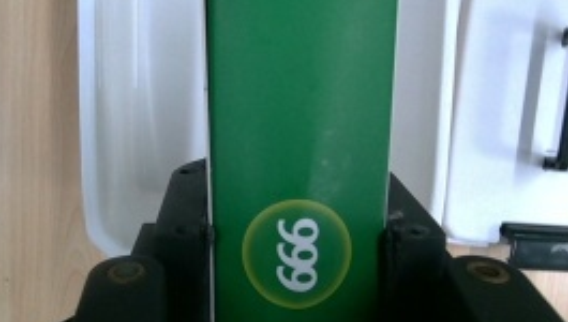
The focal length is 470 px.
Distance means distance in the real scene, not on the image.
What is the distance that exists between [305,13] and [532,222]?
0.367m

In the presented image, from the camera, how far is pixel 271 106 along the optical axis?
74mm

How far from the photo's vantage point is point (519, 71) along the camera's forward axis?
1.187ft

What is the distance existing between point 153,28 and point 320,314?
0.930ft

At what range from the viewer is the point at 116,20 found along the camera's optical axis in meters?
0.309

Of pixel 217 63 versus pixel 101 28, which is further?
pixel 101 28

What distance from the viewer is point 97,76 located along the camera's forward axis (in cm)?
20.7

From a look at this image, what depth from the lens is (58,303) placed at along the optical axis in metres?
0.324

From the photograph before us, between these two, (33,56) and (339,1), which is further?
(33,56)

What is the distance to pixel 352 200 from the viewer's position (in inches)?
3.05

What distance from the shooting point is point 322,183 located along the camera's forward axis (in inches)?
3.00

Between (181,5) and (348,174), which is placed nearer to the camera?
(348,174)

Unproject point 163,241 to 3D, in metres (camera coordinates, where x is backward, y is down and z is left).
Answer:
(-0.075, 0.013, 0.020)

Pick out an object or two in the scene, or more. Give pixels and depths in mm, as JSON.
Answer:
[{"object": "green box", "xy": [303, 132], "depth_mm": 75}]

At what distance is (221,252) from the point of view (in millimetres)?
78

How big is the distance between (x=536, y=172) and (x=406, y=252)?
0.342 m

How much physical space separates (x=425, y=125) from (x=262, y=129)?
19.3 cm

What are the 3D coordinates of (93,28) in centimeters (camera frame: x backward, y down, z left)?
(-20.1, -5.9, 8.5)
